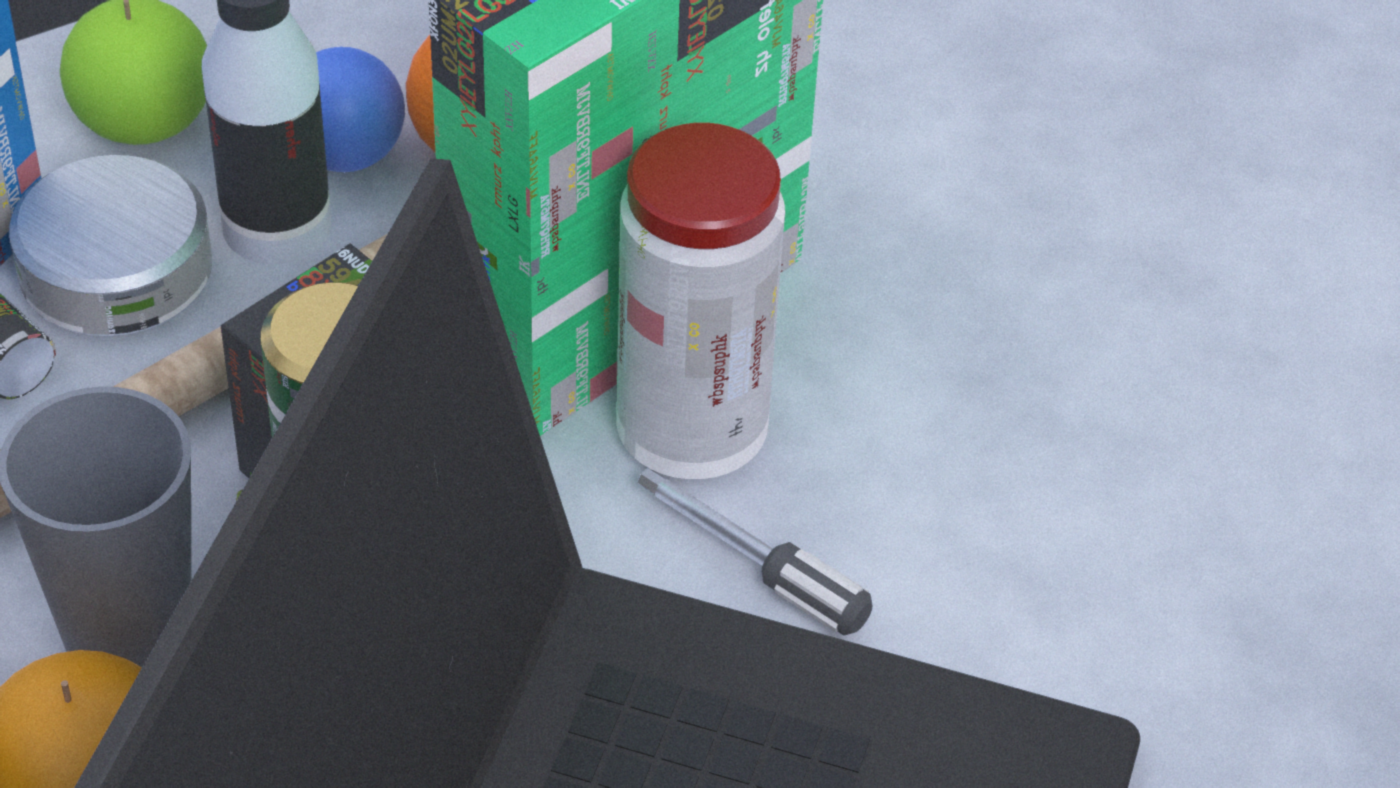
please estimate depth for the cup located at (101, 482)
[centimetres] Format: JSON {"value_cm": 112.1}
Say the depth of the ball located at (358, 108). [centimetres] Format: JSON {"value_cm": 129.2}
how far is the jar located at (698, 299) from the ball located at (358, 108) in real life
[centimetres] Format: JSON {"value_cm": 24.2}
